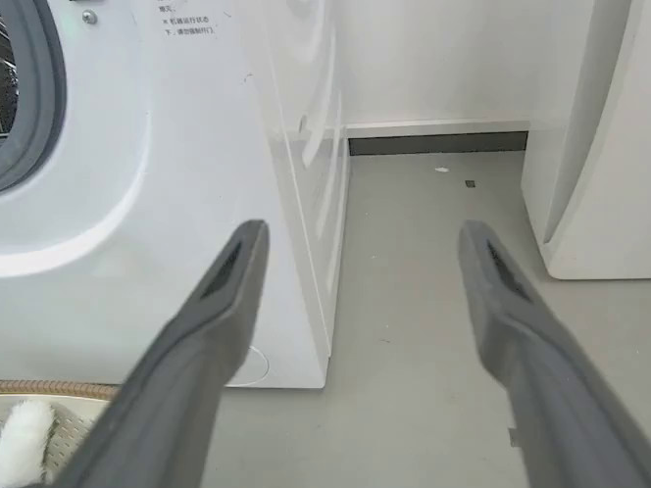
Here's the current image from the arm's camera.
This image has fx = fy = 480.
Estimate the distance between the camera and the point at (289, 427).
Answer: It's about 582 millimeters away.
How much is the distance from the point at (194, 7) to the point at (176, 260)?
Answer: It comes to 226 millimeters.
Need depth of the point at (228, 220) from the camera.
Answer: It's about 396 millimeters away.
